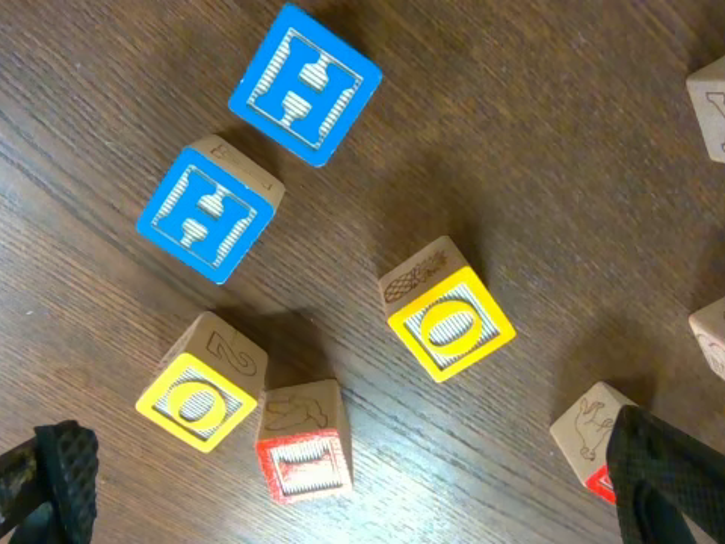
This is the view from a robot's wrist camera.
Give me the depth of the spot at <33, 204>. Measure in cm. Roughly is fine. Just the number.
16
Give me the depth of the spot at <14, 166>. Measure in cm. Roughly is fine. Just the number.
16
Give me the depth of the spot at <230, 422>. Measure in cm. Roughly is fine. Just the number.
16
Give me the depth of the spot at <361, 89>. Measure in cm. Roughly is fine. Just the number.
13
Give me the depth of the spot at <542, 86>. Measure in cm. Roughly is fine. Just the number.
16
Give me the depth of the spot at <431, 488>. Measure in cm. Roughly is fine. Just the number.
22
